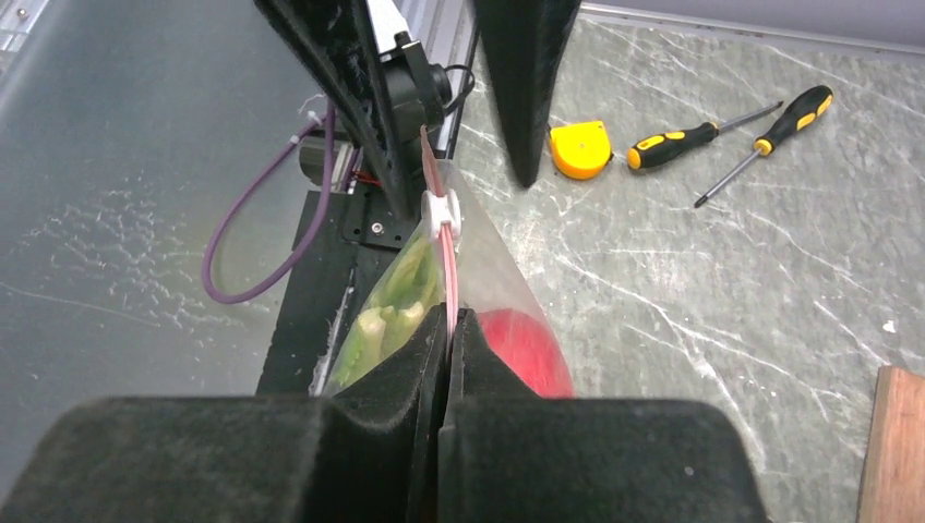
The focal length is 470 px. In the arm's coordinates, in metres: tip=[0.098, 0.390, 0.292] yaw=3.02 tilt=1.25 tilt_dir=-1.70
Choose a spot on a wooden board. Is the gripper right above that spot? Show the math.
Wooden board: at (888, 454)
Going straight down, the gripper lands at: (462, 399)
Gap right in the picture ≈ 0.352 m
Gap up in the picture ≈ -0.046 m
Picture right, in the arm's axes = (cos(yaw), sin(yaw)) = (cos(3.02), sin(3.02)) = (-0.993, 0.121)
Picture up, in the arm's axes = (-sin(yaw), cos(yaw)) = (-0.121, -0.993)
Move = gap right × picture right + gap up × picture up = 0.352 × (-0.993, 0.121) + (-0.046) × (-0.121, -0.993) = (-0.344, 0.088) m
Goal = tip + move = (0.098, 0.390) + (-0.344, 0.088) = (-0.246, 0.478) m
Distance to move = √((-0.344)² + 0.088²) = 0.355 m
Lined up (within 0.02 m)? 0.355 ≥ 0.02, so no
